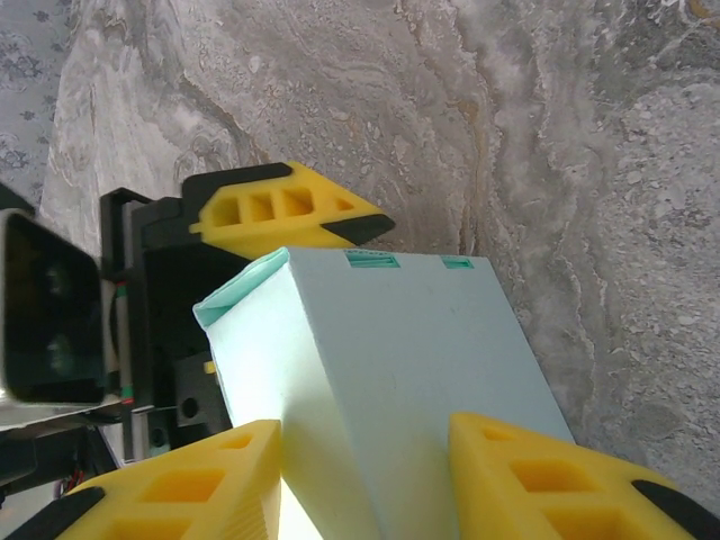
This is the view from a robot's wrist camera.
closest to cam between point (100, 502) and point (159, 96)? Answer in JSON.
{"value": "point (100, 502)"}

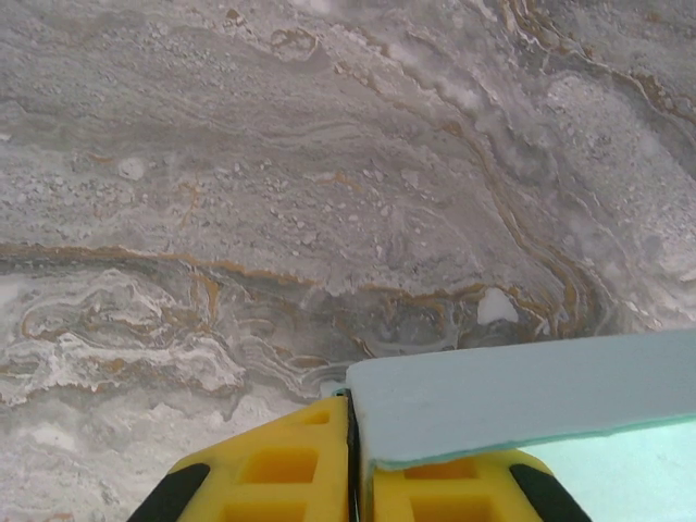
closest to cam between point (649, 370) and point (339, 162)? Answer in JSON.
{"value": "point (649, 370)"}

